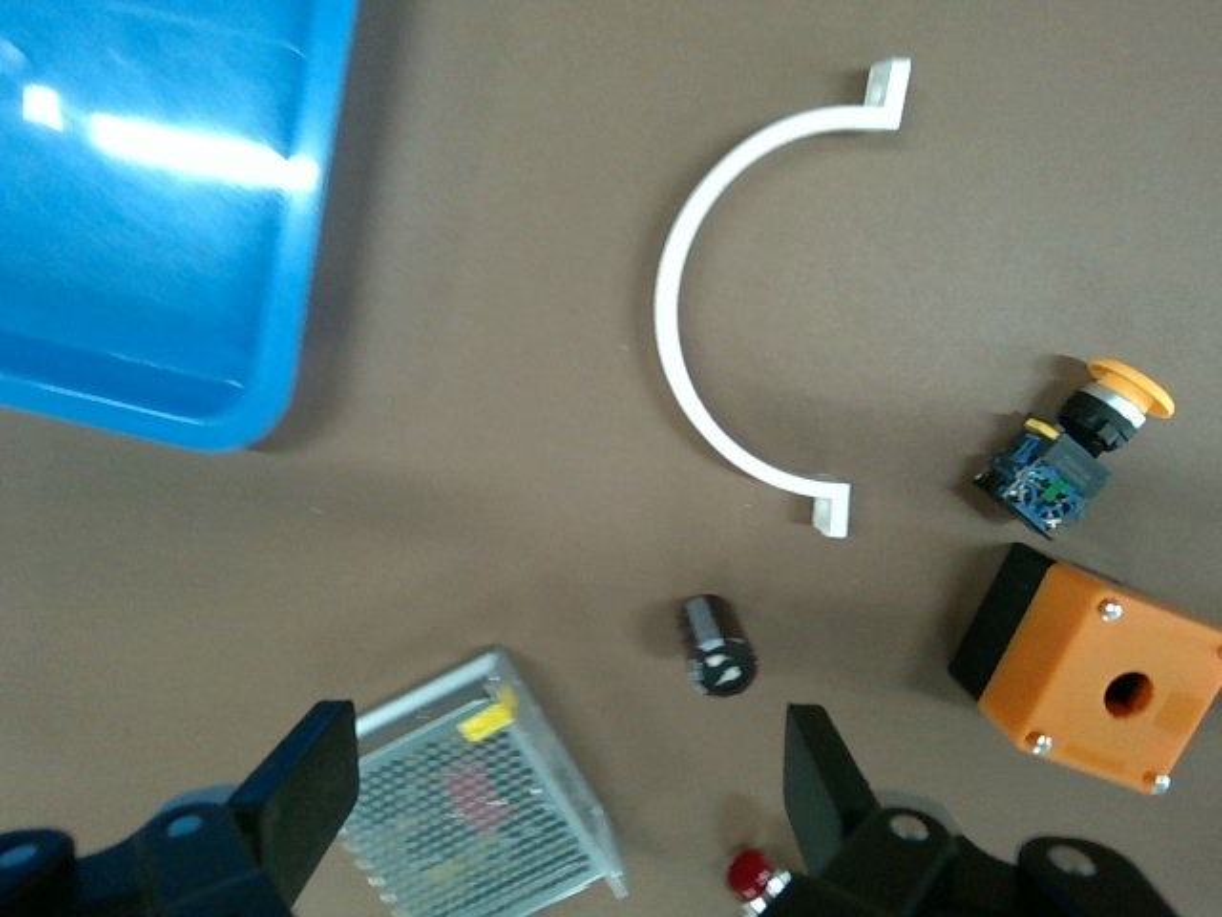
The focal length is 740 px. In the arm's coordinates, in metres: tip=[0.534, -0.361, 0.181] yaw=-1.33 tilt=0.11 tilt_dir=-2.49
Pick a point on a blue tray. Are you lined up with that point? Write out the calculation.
Blue tray: pixel (167, 125)
Going straight down, the gripper lands at: (576, 524)
Gap right in the picture ≈ -0.163 m
Gap up in the picture ≈ 0.177 m
Picture right, in the arm's axes = (cos(yaw), sin(yaw)) = (cos(-1.33), sin(-1.33)) = (0.238, -0.971)
Picture up, in the arm's axes = (-sin(yaw), cos(yaw)) = (0.971, 0.238)
Move = gap right × picture right + gap up × picture up = -0.163 × (0.238, -0.971) + 0.177 × (0.971, 0.238) = (0.133, 0.200) m
New position = tip + move = (0.534, -0.361) + (0.133, 0.200) = (0.667, -0.161) m
Distance to move = √(0.133² + 0.200²) = 0.240 m
Lined up (within 0.02 m)? 0.240 ≥ 0.02, so no
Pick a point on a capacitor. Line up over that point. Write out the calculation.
Capacitor: pixel (722, 663)
Going straight down, the gripper lands at: (576, 524)
Gap right in the picture ≈ 0.060 m
Gap up in the picture ≈ -0.051 m
Picture right, in the arm's axes = (cos(yaw), sin(yaw)) = (cos(-1.33), sin(-1.33)) = (0.238, -0.971)
Picture up, in the arm's axes = (-sin(yaw), cos(yaw)) = (0.971, 0.238)
Move = gap right × picture right + gap up × picture up = 0.060 × (0.238, -0.971) + (-0.051) × (0.971, 0.238) = (-0.035, -0.070) m
New position = tip + move = (0.534, -0.361) + (-0.035, -0.070) = (0.499, -0.431) m
Distance to move = √((-0.035)² + (-0.070)²) = 0.078 m
Lined up already (within 0.02 m)? 0.078 ≥ 0.02, so no
